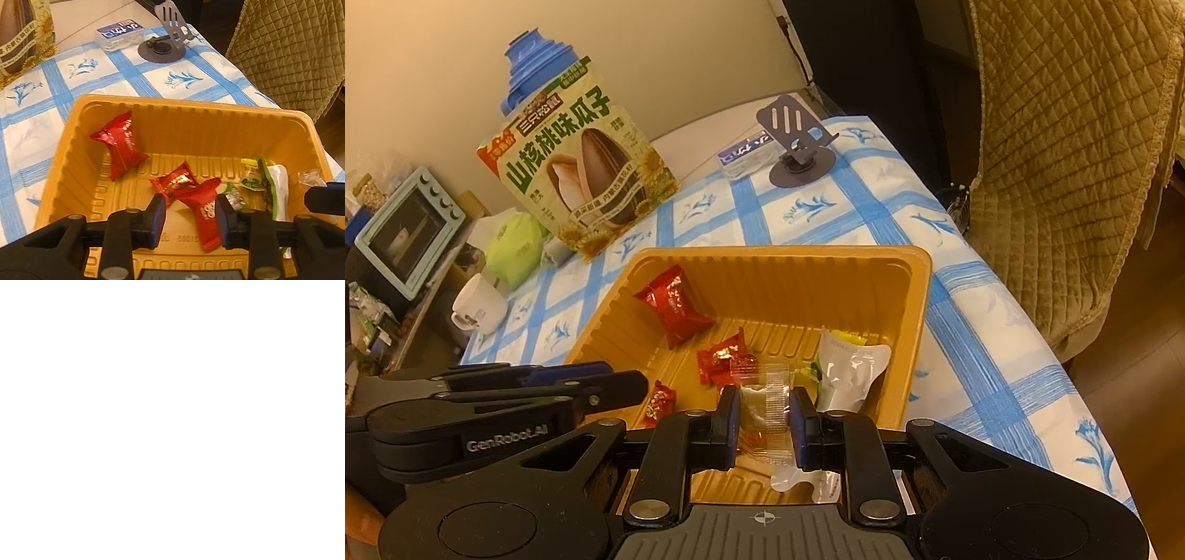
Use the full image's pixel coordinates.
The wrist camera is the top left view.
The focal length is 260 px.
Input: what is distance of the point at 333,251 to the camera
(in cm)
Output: 6.1
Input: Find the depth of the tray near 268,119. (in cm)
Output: 28.4
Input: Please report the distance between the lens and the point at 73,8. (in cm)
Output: 57.4
